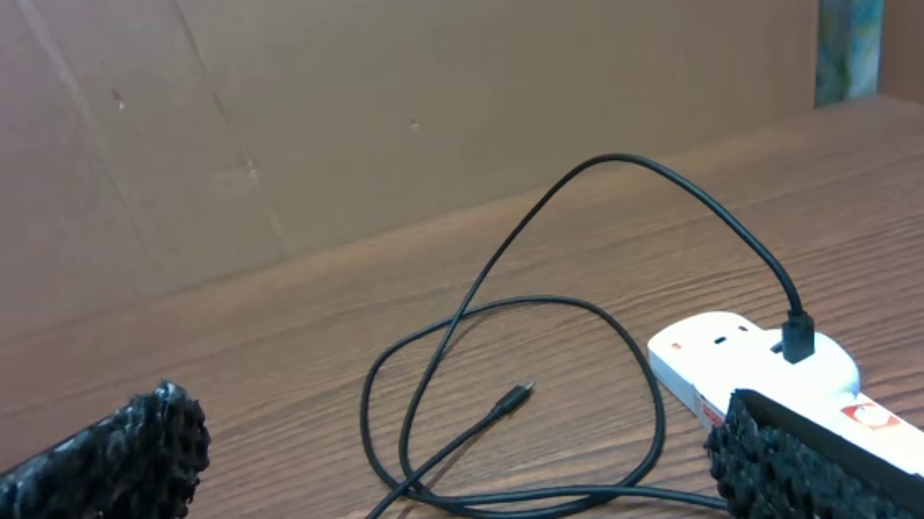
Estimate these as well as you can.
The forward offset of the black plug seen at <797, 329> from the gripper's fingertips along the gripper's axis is 6 inches.
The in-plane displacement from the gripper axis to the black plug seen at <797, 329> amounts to 6 inches right and 3 inches down.
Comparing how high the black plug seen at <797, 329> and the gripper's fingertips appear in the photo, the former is higher.
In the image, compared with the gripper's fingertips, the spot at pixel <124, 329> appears higher.
